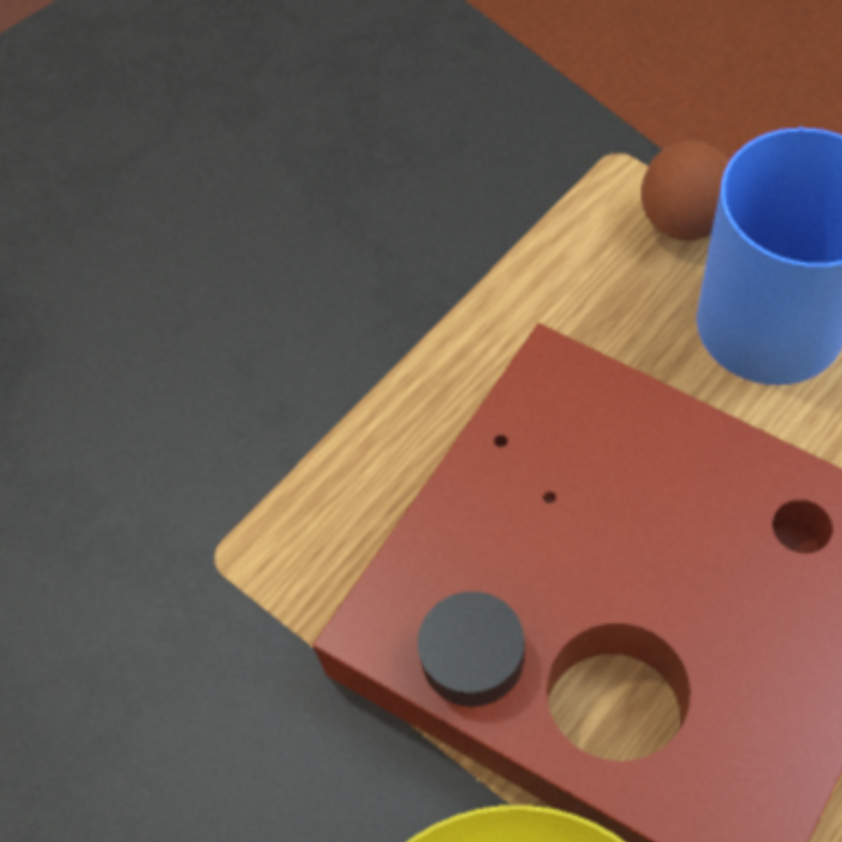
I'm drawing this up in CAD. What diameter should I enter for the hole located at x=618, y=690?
4.7cm.
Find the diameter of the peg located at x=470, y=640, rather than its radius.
3.4cm.
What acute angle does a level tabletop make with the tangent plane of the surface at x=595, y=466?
0 deg.
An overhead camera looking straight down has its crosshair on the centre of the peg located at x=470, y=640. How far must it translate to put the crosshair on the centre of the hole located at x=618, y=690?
4.9cm.
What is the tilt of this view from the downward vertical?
31 deg.
